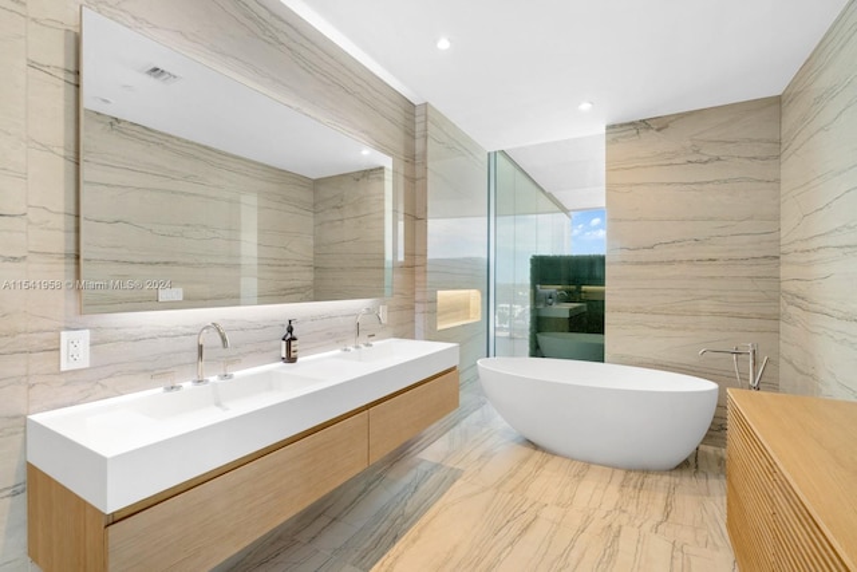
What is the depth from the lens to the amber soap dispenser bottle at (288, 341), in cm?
204.8
